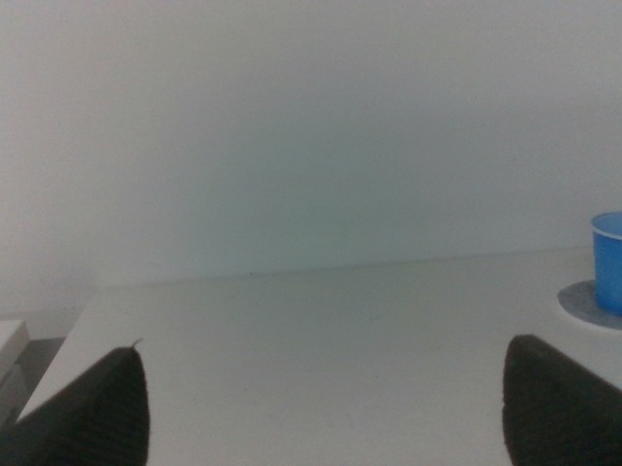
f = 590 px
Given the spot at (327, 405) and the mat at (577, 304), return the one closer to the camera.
The spot at (327, 405).
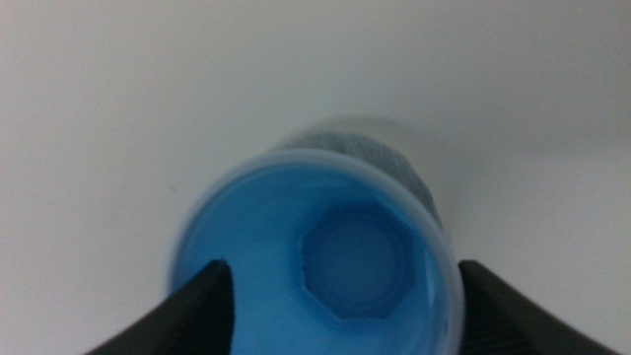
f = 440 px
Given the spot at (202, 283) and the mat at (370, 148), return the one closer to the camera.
The spot at (202, 283).
